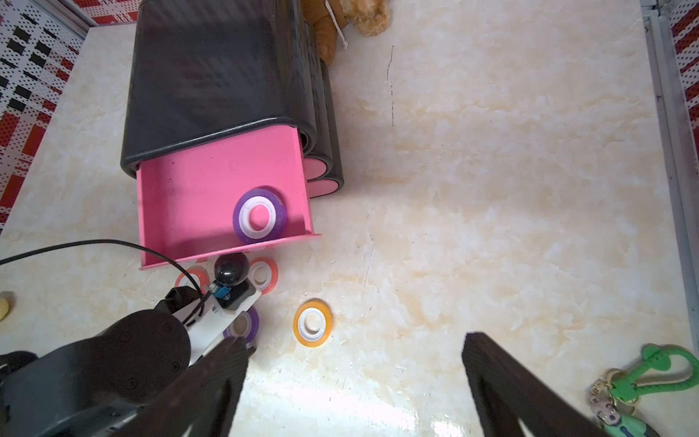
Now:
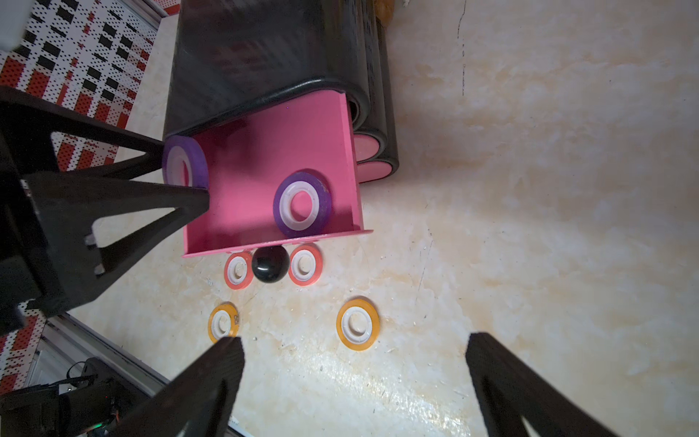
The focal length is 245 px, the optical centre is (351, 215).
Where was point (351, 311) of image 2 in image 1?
[307, 313]
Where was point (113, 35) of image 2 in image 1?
[26, 40]
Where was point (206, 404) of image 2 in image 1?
on the gripper
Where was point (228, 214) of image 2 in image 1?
[188, 227]
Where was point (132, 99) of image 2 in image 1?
[50, 111]
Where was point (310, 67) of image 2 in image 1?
[268, 106]
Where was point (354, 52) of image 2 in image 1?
[303, 96]
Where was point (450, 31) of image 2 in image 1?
[381, 73]
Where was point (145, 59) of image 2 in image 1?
[68, 68]
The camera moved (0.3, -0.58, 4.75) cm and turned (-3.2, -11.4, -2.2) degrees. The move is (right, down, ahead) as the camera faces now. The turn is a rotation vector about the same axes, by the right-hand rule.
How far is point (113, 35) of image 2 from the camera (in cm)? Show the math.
Same point in image 1: (26, 40)
Lens distortion: small, but non-square pixels can throw off triangulation
Estimated depth ≈ 58.8 cm
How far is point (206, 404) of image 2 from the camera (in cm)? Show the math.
Same point in image 1: it moves with the camera, so can't triangulate
Estimated depth ≈ 8.0 cm
